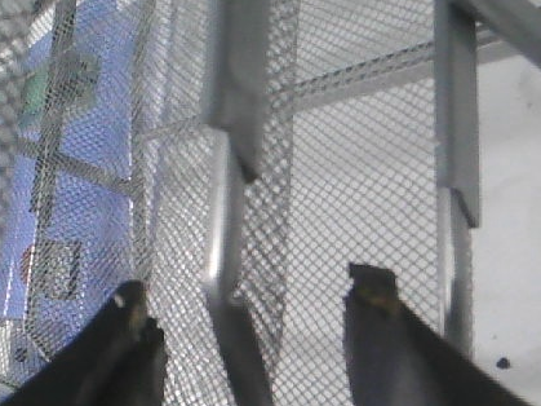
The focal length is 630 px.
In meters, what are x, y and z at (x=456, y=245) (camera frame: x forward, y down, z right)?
(0.138, 0.009, 0.039)

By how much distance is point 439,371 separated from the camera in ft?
0.273

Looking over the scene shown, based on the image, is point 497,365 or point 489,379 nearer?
point 489,379

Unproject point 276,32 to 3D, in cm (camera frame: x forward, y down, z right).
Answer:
(10.8, -2.9, 0.1)

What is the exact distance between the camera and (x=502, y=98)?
0.215m

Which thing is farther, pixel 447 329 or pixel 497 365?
pixel 497 365

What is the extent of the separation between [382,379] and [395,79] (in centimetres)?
17.3

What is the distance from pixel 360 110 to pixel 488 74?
0.055 metres

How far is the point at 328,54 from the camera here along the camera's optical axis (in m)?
0.276

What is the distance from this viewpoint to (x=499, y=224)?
0.210m

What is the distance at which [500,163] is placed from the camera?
21.3cm

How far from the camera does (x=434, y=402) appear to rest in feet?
0.251

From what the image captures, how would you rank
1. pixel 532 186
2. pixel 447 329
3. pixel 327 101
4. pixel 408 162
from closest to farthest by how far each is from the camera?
1. pixel 447 329
2. pixel 532 186
3. pixel 408 162
4. pixel 327 101

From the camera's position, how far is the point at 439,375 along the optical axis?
0.082 m

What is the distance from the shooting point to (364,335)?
101 millimetres

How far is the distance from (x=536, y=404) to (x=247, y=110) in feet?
0.469

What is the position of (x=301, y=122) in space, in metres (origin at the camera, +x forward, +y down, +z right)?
(0.285, -0.036, 0.014)

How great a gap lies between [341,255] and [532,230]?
0.251 ft

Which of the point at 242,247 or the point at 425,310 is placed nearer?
the point at 242,247

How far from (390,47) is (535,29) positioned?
0.360ft

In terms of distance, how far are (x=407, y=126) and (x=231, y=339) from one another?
0.158 metres

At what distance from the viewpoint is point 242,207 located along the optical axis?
0.102 m

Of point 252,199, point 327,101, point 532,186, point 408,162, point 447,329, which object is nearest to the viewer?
point 252,199
